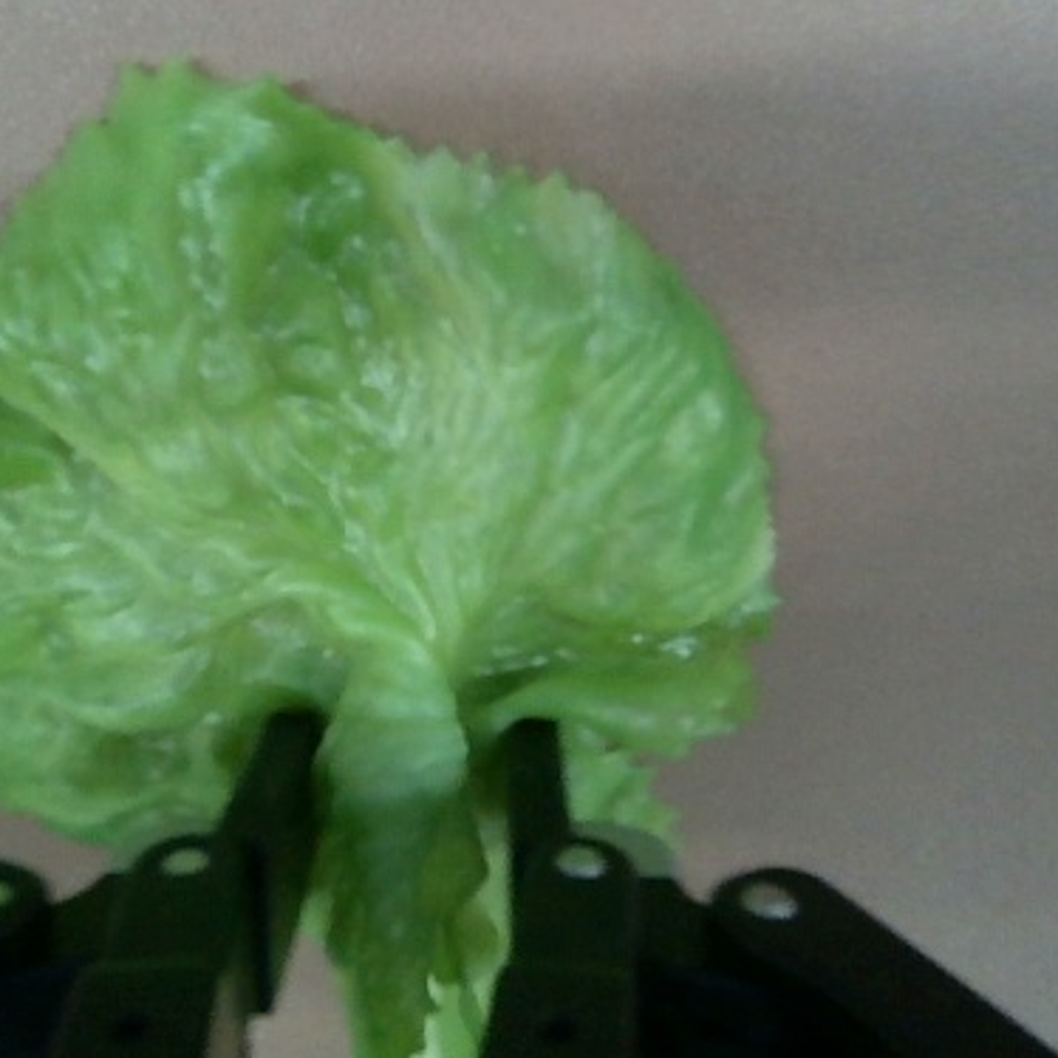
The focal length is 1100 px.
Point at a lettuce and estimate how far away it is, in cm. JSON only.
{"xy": [295, 408], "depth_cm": 12.6}
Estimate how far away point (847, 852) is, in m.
0.170
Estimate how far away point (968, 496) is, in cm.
15.4
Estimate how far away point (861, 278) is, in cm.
14.4
